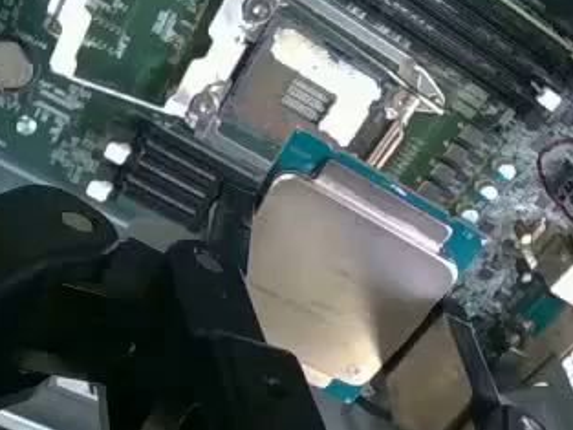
What's the z-distance of point [429, 416] from the camera (centimetres)? Round it. Say it as you would aloud.
Thirteen centimetres.

What is the depth value of point [268, 138] (centimetres)? Round it. Say it as you would aloud.
Thirty-two centimetres.

Estimate the camera's range to point [207, 377]. I need it in centimetres. Round it. Say it as you would aloud.
Nine centimetres.

I want the one farther from the camera, point [10, 368] or point [2, 2].
Point [2, 2].

Point [64, 46] and point [249, 322]: which one is nearer to the camera?
Point [249, 322].

